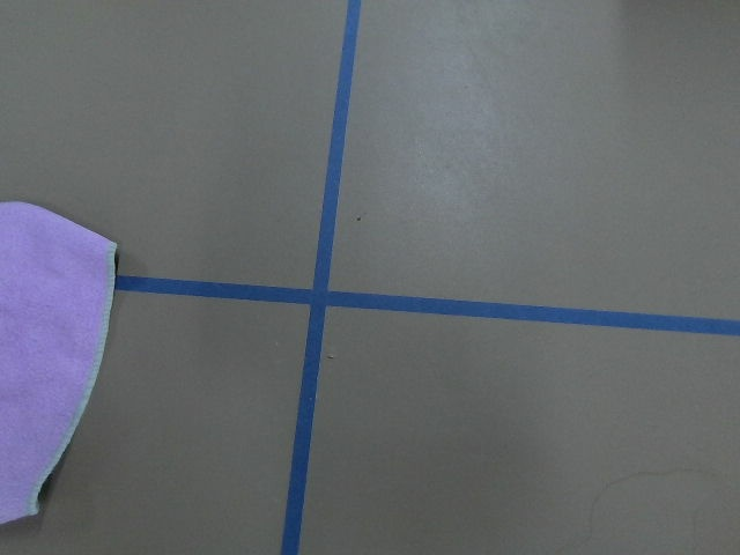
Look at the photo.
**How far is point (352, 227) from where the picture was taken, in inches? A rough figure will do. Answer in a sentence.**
The range from the camera to point (352, 227) is 14 in.

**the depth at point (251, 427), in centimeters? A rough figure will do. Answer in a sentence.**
In this image, the depth of point (251, 427) is roughly 33 cm.

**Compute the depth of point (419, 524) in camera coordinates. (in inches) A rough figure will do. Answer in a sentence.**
The estimated depth of point (419, 524) from the camera is 12 in.

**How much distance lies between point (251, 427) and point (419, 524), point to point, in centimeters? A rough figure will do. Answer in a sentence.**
Between point (251, 427) and point (419, 524), the distance is 12 cm.

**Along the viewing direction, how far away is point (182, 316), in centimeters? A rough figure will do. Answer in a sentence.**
The distance from the camera to point (182, 316) is 35 cm.

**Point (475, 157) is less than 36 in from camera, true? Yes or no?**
yes

